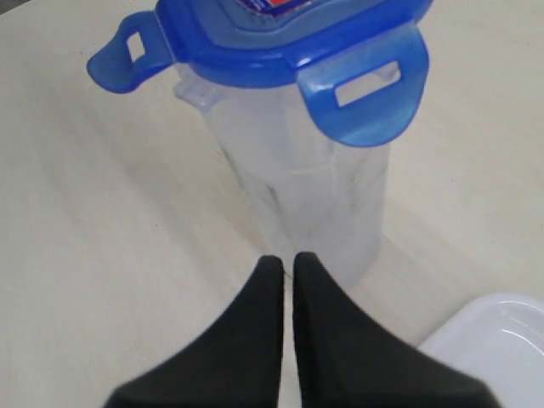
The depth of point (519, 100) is 315 mm.
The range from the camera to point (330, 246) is 199 mm.
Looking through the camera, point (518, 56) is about 343 mm away.
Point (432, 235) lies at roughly 263 mm from the camera.
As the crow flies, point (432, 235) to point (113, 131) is 279 mm.
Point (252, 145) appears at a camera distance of 144 mm.
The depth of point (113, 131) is 377 mm.
